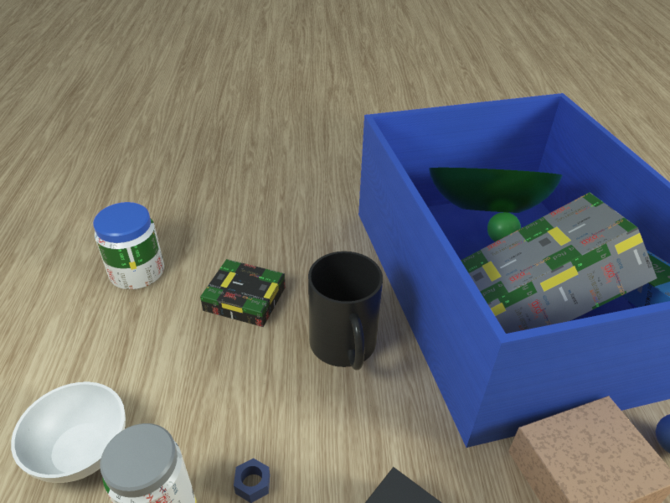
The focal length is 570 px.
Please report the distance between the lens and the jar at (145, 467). Approximately 44.7 centimeters.
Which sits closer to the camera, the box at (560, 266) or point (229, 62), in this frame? The box at (560, 266).
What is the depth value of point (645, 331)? Approximately 52.1 centimeters.
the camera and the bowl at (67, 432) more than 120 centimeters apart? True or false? False.
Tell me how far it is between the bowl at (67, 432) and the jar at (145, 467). Approximately 18.9 centimeters.
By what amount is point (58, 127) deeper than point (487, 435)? Approximately 47.1 centimeters.
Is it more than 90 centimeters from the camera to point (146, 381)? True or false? False.
